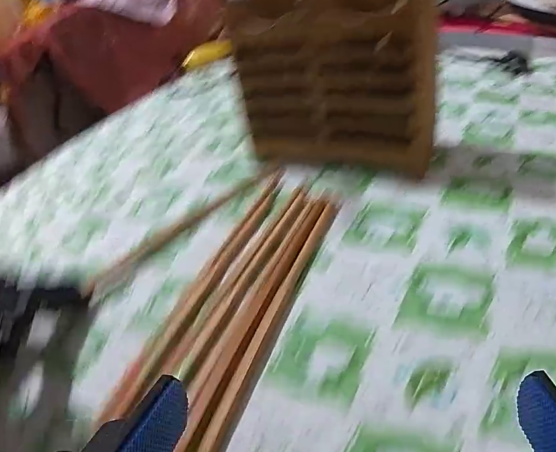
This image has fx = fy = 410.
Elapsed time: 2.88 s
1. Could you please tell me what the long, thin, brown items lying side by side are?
They look like wooden sticks, possibly chopsticks.
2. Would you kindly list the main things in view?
Thin sticks, a brown slatted object, a green and white patterned cloth, blue gripper tips, a reddish cloth
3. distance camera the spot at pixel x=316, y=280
approx. 8.3 inches
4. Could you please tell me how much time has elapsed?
The elapsed time is 2.88 s.
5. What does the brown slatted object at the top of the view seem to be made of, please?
It seems to be made of wood.
